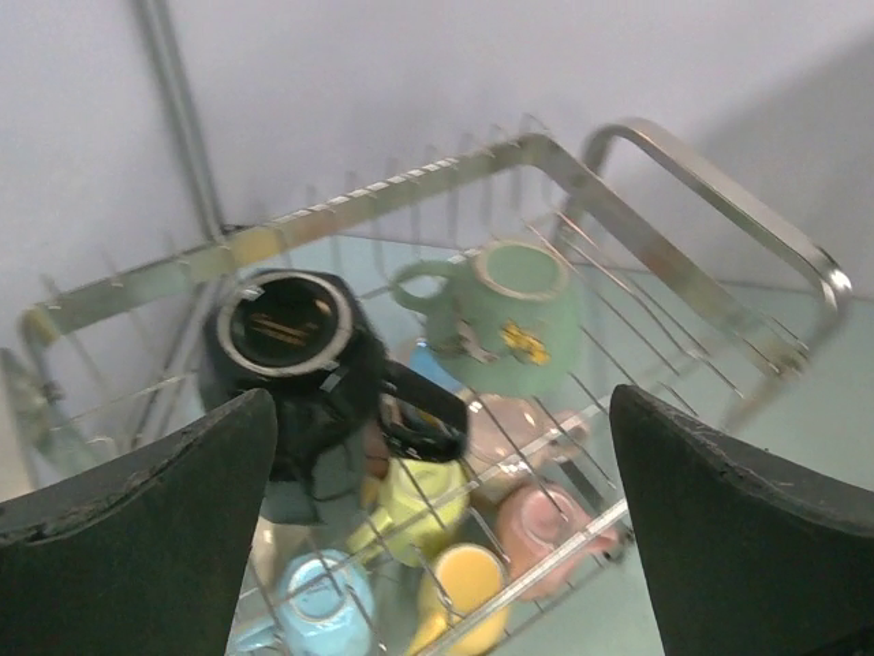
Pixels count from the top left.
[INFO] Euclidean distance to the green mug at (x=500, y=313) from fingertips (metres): 0.160
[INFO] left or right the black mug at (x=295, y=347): left
